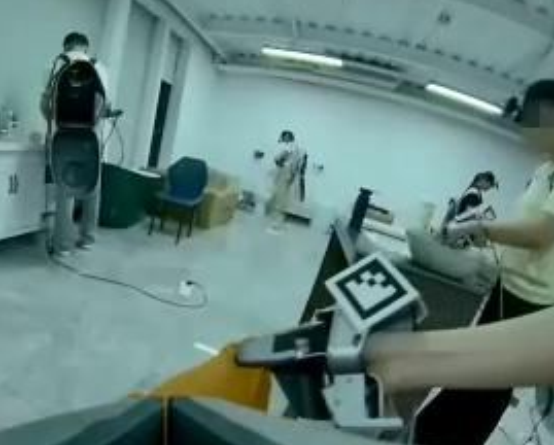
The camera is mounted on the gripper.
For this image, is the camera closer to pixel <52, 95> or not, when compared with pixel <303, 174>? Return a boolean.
true
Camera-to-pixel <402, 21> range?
3.36m
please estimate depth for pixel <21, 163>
1.46m
